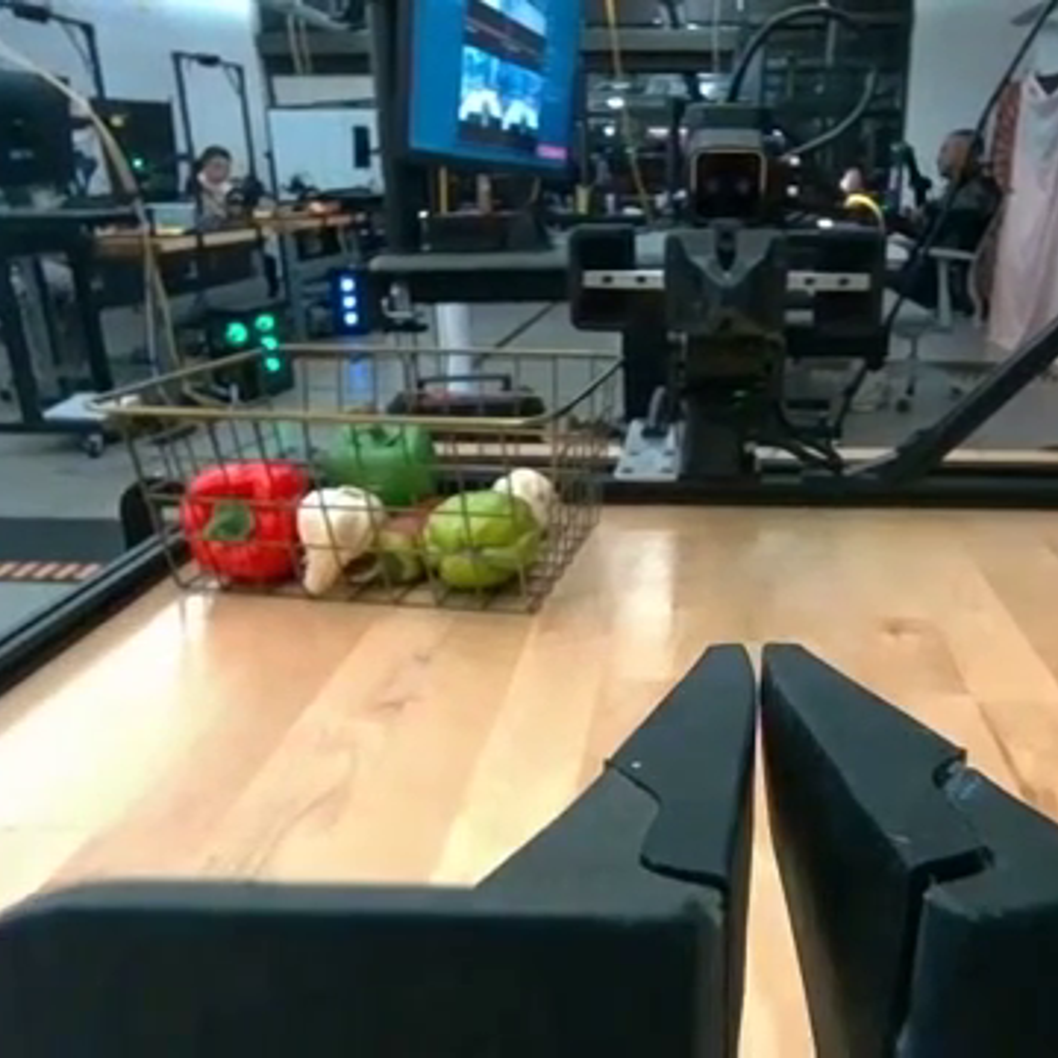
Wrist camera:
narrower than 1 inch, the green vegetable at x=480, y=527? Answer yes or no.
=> no
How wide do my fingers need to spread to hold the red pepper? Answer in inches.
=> 2.7 inches
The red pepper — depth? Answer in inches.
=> 23.3 inches
